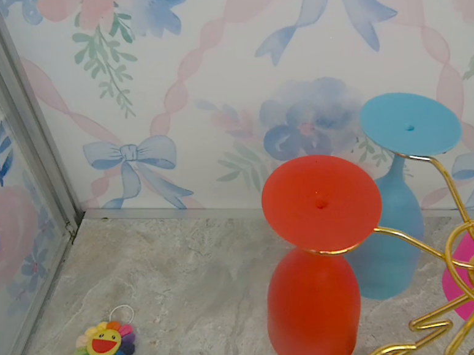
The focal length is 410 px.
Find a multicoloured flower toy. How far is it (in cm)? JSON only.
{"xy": [105, 346], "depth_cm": 49.9}
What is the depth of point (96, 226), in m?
0.657
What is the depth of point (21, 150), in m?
0.585
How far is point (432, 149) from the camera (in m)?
0.297
